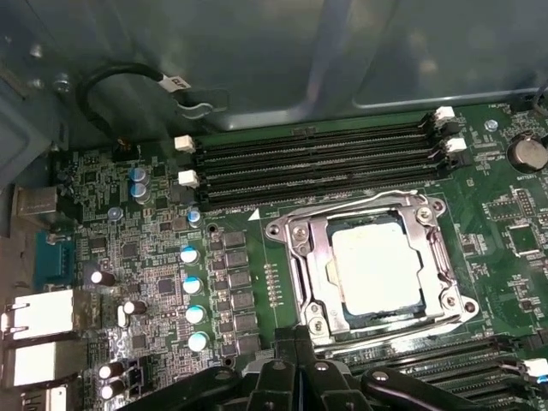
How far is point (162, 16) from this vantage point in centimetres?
12.5

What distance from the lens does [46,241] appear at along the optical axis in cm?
16.6

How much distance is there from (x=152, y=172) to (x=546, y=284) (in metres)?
0.22

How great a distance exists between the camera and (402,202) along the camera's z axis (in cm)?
18.7

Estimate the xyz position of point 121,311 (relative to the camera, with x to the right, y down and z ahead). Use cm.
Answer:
(-7.2, 4.9, 16.1)

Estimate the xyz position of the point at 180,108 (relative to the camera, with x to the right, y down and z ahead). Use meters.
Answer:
(-0.047, -0.051, 0.173)

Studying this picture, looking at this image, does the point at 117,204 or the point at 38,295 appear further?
the point at 117,204

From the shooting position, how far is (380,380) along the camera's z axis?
10.4 centimetres

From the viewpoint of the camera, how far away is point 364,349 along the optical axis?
0.17m

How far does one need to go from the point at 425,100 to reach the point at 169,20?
153mm

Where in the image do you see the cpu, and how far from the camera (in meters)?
(376, 266), 0.171 meters

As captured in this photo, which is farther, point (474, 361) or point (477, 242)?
point (477, 242)

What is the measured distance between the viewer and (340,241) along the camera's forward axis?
0.17 m

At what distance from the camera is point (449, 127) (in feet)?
0.61

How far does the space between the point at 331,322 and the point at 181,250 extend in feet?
0.27

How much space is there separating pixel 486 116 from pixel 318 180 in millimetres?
121

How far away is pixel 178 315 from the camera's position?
16.6 centimetres

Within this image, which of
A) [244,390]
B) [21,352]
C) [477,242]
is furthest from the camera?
[477,242]
